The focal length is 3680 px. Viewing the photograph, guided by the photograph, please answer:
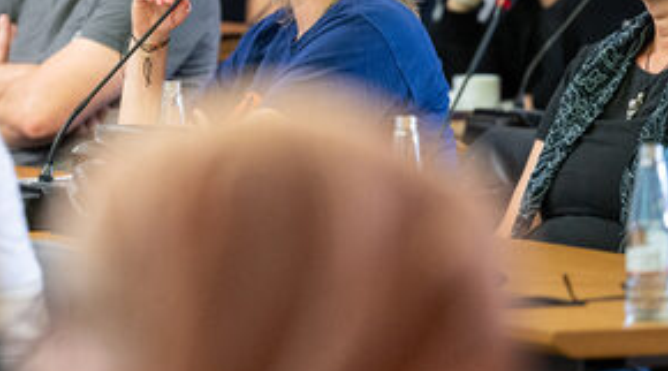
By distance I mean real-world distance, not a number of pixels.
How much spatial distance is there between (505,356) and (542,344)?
317 cm

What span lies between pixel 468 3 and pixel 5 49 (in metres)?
2.79

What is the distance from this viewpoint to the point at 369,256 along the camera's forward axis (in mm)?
1670

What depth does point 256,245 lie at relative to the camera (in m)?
1.68

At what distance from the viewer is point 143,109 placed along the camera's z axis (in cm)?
838

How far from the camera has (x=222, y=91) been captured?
820cm

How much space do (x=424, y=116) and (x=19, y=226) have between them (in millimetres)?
2575

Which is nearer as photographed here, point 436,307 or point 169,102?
point 436,307

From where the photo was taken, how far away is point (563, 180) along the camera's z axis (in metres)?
7.42

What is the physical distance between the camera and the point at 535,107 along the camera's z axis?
10754 mm

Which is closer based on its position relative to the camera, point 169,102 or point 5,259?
point 5,259

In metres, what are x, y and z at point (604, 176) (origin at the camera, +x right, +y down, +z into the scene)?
(0.53, -0.02, 7.25)

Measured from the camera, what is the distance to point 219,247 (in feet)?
5.53

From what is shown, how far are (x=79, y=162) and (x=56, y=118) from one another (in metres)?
0.88

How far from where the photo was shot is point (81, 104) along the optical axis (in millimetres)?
8377

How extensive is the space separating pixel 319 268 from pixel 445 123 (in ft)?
19.8

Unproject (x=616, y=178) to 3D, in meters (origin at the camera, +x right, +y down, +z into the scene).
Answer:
(0.55, -0.01, 7.21)

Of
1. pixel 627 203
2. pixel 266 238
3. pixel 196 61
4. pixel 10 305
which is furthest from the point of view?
pixel 196 61

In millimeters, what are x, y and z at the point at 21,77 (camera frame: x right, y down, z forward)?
(-750, -260, 8824)

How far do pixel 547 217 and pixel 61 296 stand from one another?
2.44 m

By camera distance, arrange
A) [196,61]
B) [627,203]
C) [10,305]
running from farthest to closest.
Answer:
[196,61] > [627,203] > [10,305]

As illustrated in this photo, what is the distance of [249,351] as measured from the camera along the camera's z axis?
1683 mm

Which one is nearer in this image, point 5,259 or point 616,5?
point 5,259
